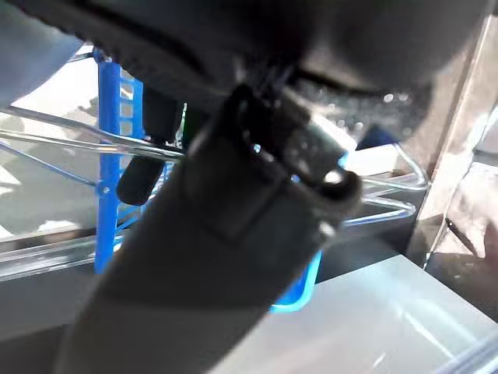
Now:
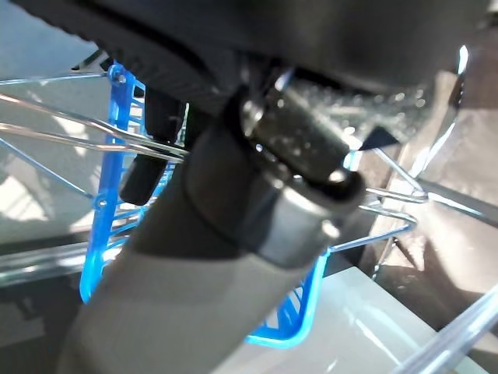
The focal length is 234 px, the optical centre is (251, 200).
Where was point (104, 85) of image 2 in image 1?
hidden
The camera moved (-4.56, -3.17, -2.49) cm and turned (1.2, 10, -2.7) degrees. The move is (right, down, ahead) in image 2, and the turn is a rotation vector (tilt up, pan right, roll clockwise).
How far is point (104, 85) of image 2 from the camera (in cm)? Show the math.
In image 1: hidden, so can't triangulate
Estimated depth ≈ 44.1 cm
